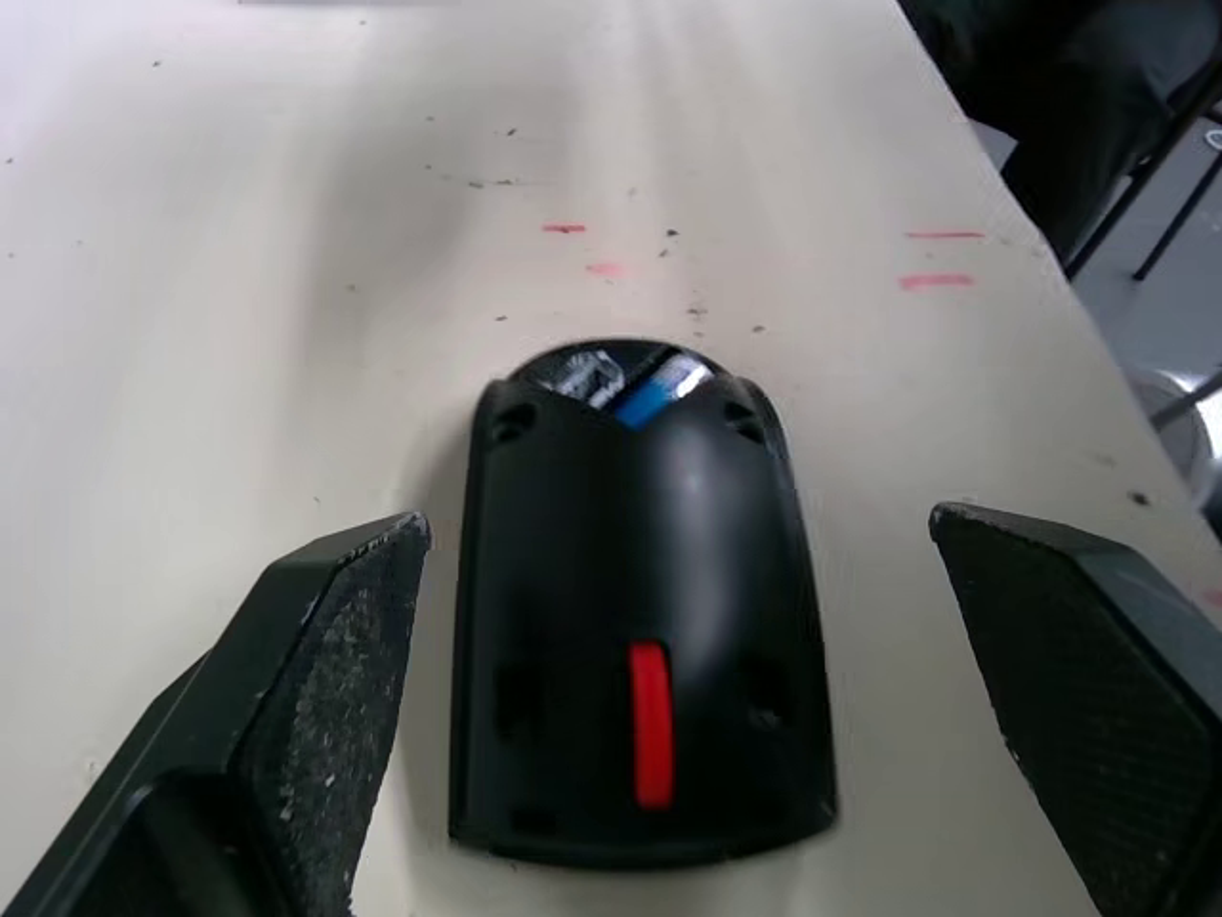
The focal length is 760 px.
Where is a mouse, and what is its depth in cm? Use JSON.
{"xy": [642, 711], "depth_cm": 10.6}
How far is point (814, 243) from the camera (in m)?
0.205
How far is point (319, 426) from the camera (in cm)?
16.1
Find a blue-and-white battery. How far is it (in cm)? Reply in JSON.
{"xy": [680, 373], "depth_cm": 14.8}
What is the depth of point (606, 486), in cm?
12.9
